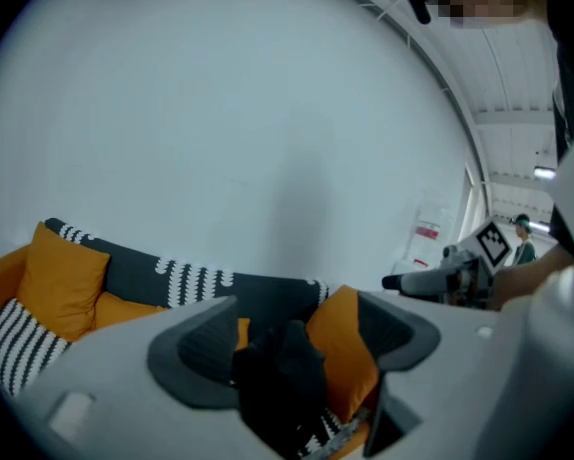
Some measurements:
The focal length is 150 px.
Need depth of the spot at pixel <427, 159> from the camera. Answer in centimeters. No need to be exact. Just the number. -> 91
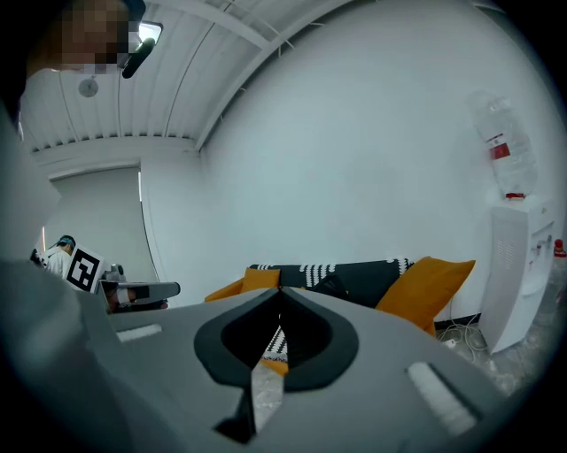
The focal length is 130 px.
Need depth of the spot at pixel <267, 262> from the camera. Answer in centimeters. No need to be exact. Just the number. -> 152
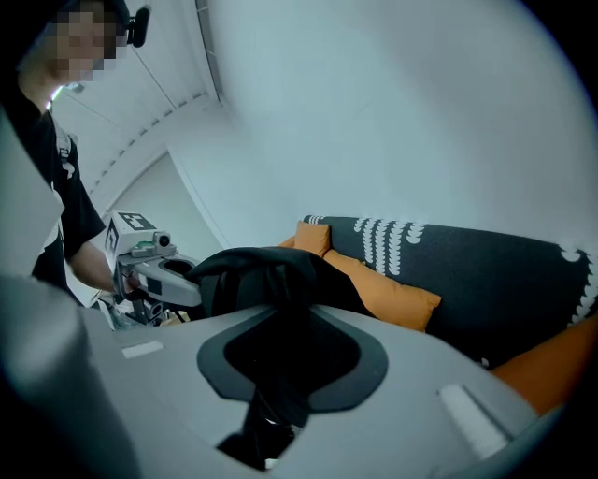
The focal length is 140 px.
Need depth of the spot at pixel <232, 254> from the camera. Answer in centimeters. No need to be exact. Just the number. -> 13
